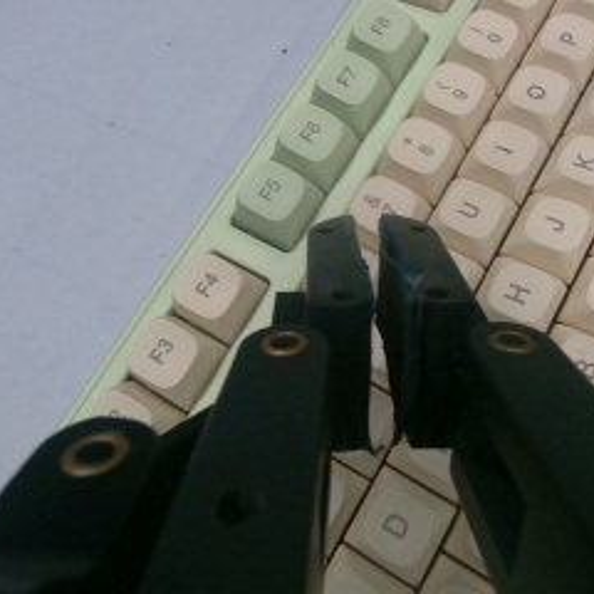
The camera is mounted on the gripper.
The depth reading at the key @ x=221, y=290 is 12.8 centimetres.
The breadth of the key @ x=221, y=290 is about 1.9 centimetres.
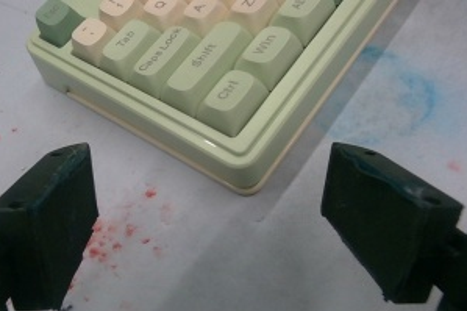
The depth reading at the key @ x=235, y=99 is 11.8 centimetres.
